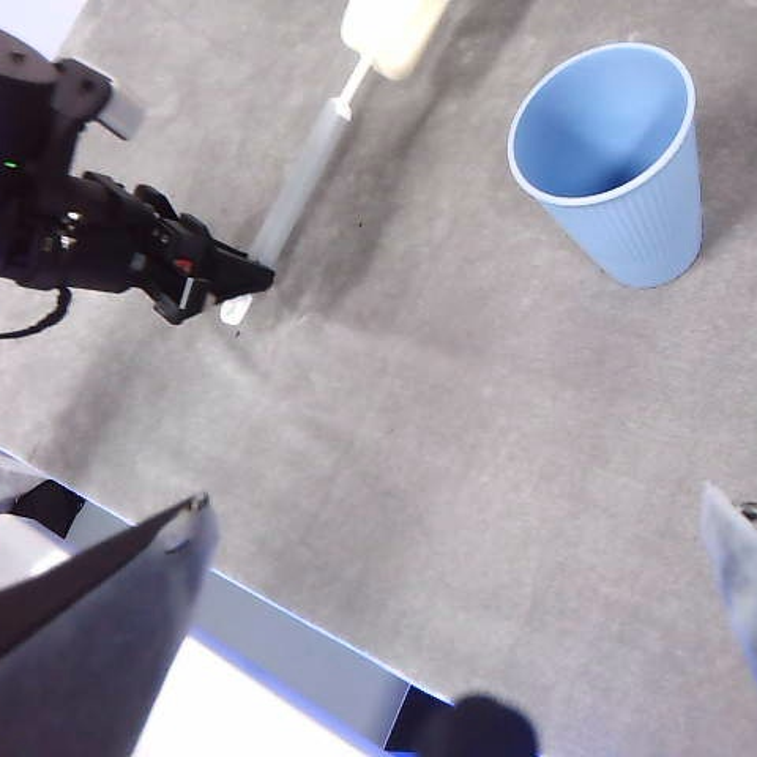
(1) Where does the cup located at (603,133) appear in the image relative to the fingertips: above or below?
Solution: above
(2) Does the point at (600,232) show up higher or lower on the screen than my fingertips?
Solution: higher
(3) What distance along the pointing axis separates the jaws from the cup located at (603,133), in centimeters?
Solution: 27
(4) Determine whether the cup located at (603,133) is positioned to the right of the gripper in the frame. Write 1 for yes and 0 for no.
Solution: 1
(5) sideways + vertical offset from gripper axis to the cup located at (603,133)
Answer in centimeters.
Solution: 7 right, then 6 up
